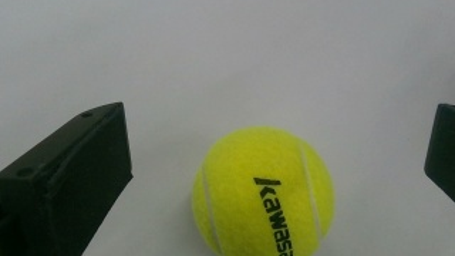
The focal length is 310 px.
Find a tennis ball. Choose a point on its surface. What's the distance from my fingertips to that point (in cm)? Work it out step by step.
Where the fingertips would meet: pixel (272, 115), depth: about 11.2 cm
Tennis ball: pixel (262, 191), depth: about 11.8 cm
Ahead = object depth - fingertip depth = 11.8 - 11.2 = 0.6 cm
Right of the fingertips: about -0.3 cm
Down from the fingertips: about 2.9 cm
Distance = sqrt(ahead^2 + right^2 + down^2) = sqrt(0.6^2 + (-0.3)^2 + 2.9^2) = 3.0 cm
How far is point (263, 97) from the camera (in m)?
0.214
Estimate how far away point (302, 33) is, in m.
0.250
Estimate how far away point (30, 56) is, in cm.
18.6
